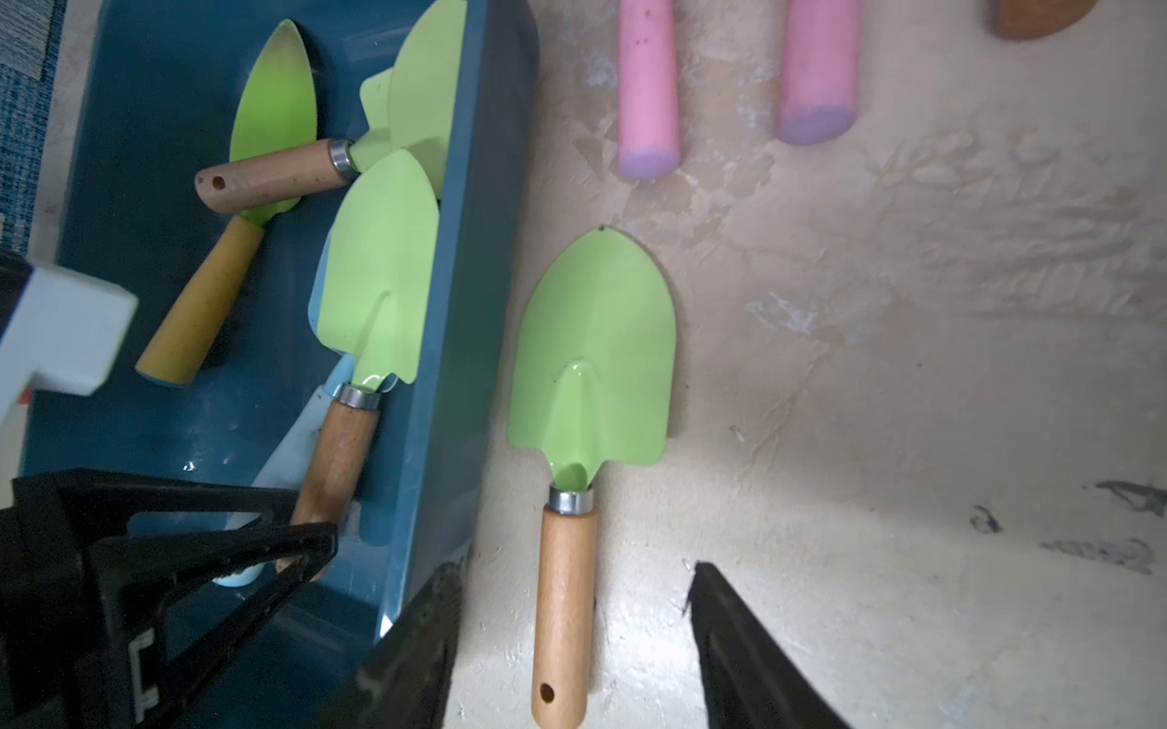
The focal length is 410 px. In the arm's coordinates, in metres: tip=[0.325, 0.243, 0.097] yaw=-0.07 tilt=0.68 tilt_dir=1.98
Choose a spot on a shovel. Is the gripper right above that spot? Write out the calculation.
Shovel: at (597, 332)
Spot straight below the gripper: (648, 518)
Error right in the picture ≈ -0.018 m
Error up in the picture ≈ 0.073 m
Picture right, in the arm's axes = (cos(yaw), sin(yaw)) = (cos(-0.07), sin(-0.07)) = (0.998, -0.070)
Picture up, in the arm's axes = (-sin(yaw), cos(yaw)) = (0.070, 0.998)
Move = error right × picture right + error up × picture up = -0.018 × (0.998, -0.070) + 0.073 × (0.070, 0.998) = (-0.013, 0.074) m
New position = tip + move = (0.325, 0.243) + (-0.013, 0.074) = (0.312, 0.317) m
Length of the move = √((-0.013)² + 0.074²) = 0.075 m
Lined up (within 0.02 m)? 0.075 ≥ 0.02, so no
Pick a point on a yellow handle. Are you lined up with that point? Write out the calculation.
Yellow handle: at (172, 358)
Spot straight below the gripper: (648, 518)
Error right in the picture ≈ -0.269 m
Error up in the picture ≈ 0.069 m
Picture right, in the arm's axes = (cos(yaw), sin(yaw)) = (cos(-0.07), sin(-0.07)) = (0.998, -0.070)
Picture up, in the arm's axes = (-sin(yaw), cos(yaw)) = (0.070, 0.998)
Move = error right × picture right + error up × picture up = -0.269 × (0.998, -0.070) + 0.069 × (0.070, 0.998) = (-0.264, 0.088) m
New position = tip + move = (0.325, 0.243) + (-0.264, 0.088) = (0.061, 0.331) m
Length of the move = √((-0.264)² + 0.088²) = 0.278 m
Lined up (within 0.02 m)? 0.278 ≥ 0.02, so no
